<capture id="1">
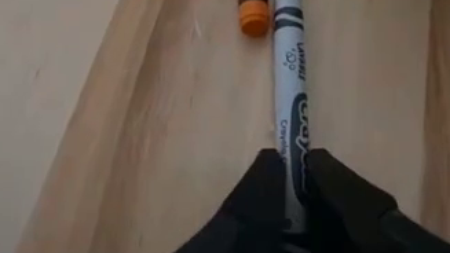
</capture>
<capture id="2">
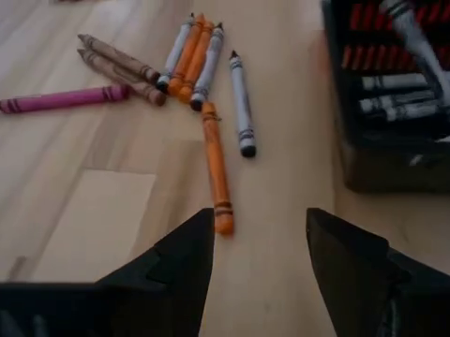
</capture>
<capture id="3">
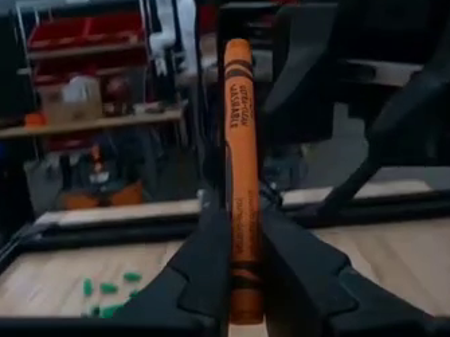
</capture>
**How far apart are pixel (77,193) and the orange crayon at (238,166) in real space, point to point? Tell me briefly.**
roughly 2.488 m

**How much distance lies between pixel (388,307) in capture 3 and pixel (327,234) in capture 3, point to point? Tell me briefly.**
The distance is about 0.638 m.

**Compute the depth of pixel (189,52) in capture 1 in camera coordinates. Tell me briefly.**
The depth is 0.124 m.

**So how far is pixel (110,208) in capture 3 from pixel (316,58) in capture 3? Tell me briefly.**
They're about 0.742 m apart.

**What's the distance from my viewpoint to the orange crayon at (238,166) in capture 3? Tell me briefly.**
Roughly 0.115 m.

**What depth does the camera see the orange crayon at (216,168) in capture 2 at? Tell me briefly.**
Looks like 0.158 m.

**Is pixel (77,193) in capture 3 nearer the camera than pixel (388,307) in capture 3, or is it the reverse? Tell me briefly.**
Pixel (388,307) in capture 3 is in front.

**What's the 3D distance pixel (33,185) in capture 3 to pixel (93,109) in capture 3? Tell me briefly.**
approx 1.299 m

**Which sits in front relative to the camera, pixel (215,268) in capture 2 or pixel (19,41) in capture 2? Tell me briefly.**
Going with pixel (215,268) in capture 2.

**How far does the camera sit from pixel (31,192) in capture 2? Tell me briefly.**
Maybe 0.166 m.

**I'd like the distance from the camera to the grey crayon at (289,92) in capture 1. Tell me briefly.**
Roughly 0.113 m.

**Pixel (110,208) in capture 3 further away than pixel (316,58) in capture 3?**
yep

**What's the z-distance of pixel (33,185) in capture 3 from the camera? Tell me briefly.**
Close to 3.604 m.

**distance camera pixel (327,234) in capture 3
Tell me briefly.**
0.680 m or so.

